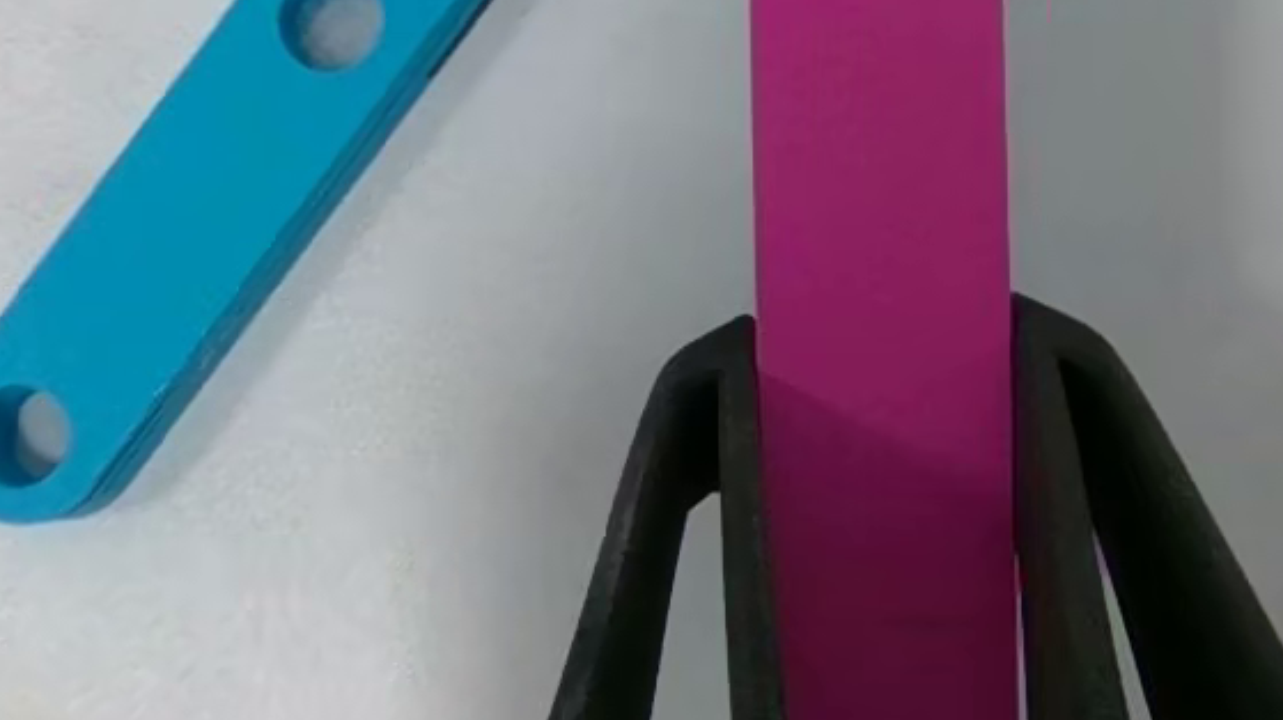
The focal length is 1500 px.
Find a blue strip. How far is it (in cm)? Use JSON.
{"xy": [343, 40], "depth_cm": 14.9}
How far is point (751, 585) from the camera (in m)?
0.10
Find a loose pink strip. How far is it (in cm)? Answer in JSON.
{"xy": [882, 40], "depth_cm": 11.9}
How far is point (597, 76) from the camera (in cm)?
15.0
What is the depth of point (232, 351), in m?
0.15
